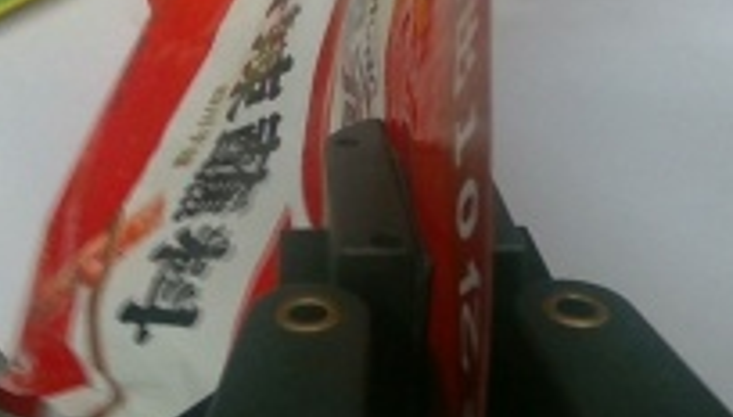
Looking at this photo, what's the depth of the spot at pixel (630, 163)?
24.5 cm

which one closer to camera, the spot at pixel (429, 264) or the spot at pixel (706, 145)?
The spot at pixel (429, 264)

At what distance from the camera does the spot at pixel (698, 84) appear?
25.5 cm

